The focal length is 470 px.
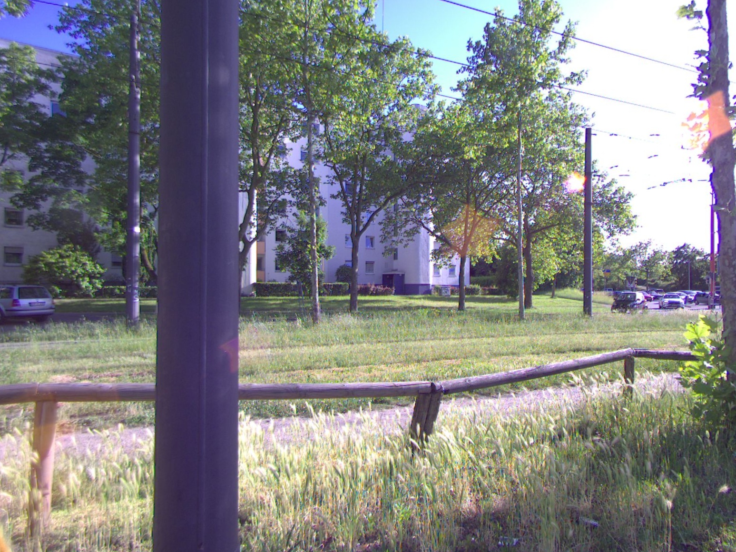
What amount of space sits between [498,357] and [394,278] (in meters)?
43.4

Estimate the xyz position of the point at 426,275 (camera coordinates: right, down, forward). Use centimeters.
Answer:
(659, -4, 5229)

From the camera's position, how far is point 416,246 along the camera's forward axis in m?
51.6

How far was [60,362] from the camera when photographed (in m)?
8.08

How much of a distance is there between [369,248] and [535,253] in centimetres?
1903

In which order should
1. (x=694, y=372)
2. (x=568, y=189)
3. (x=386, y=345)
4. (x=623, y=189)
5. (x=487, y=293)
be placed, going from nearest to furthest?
(x=694, y=372), (x=386, y=345), (x=568, y=189), (x=623, y=189), (x=487, y=293)

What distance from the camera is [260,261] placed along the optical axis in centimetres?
4702

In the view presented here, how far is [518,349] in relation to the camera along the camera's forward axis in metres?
9.84

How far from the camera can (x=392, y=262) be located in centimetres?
5461

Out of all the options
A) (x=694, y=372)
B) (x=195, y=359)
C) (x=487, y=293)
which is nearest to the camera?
(x=694, y=372)

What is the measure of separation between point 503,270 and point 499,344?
3947cm

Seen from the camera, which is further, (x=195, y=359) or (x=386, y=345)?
(x=386, y=345)

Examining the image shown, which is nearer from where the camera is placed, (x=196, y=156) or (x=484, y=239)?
(x=196, y=156)

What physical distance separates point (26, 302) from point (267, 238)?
28977 mm

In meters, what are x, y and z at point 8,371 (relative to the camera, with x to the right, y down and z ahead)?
(-5.02, 1.29, 6.72)

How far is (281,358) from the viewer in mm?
8215

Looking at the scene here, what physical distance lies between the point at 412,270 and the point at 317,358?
43.6 meters

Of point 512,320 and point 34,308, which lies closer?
point 512,320

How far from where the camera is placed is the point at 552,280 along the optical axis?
2626 inches

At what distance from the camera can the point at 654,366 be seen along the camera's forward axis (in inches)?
320

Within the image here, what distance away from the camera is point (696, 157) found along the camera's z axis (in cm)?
450

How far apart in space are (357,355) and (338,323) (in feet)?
21.9

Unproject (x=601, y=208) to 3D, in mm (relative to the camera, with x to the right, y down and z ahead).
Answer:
(15541, -4322, 30678)
